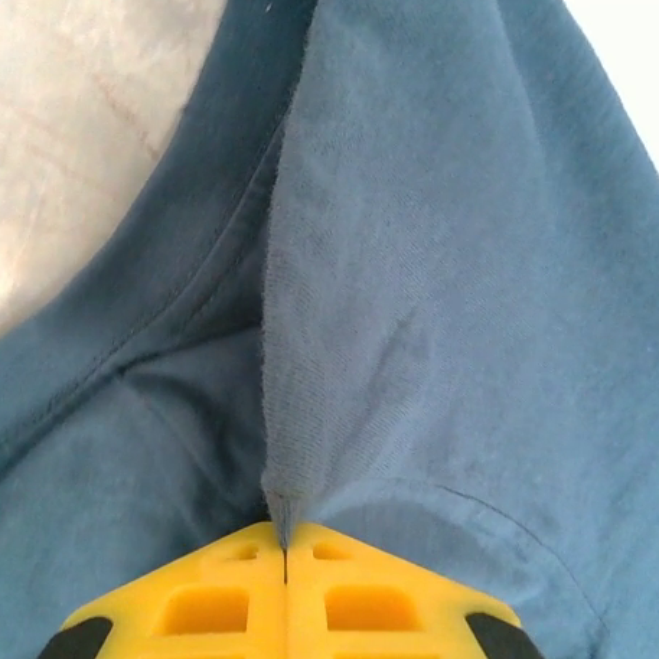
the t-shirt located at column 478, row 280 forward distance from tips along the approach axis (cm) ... 6.4
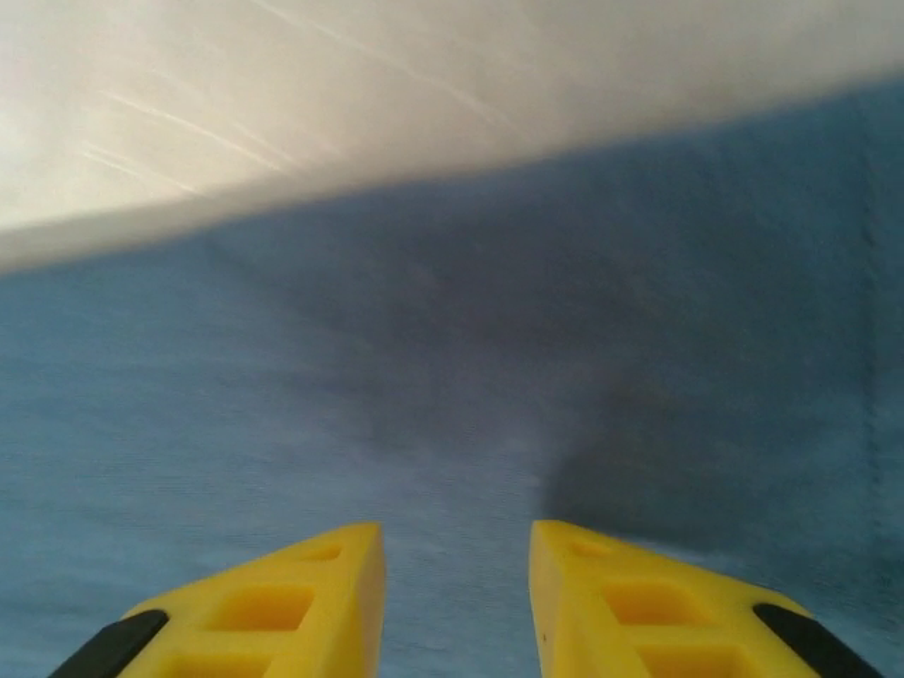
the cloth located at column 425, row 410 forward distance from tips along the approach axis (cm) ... 1.9
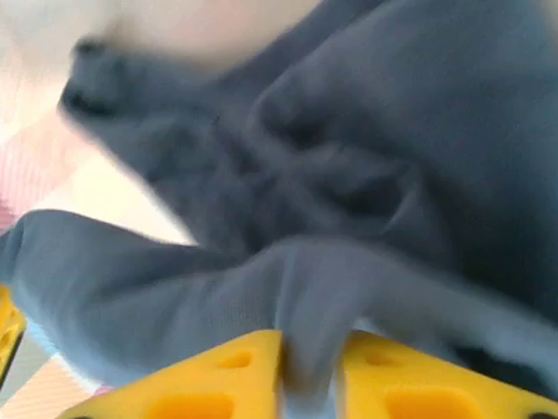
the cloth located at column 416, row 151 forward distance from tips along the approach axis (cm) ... 5.1
